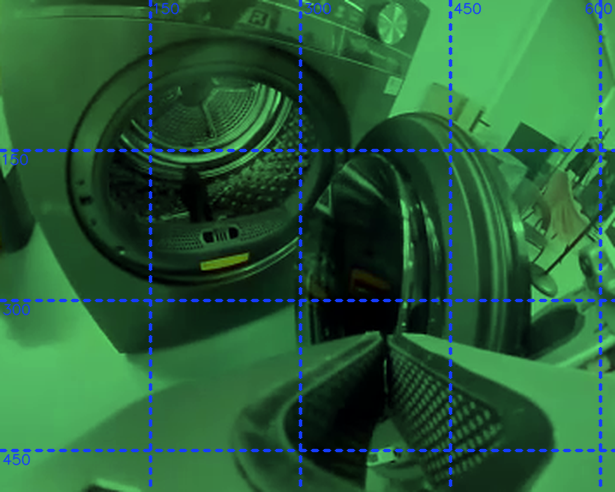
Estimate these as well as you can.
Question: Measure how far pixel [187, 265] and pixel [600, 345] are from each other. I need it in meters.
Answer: 0.60 metres.

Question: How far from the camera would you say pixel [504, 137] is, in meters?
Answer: 2.02 metres.

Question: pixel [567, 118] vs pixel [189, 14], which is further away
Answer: Pixel [567, 118].

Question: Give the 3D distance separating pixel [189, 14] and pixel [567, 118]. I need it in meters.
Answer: 4.45 metres.

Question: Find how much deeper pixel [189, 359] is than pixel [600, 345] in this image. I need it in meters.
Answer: 0.61 metres.

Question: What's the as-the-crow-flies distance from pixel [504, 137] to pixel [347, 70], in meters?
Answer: 2.70 metres.

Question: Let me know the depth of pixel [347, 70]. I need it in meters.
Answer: 0.34 metres.

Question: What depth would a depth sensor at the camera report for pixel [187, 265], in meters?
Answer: 0.53 metres.

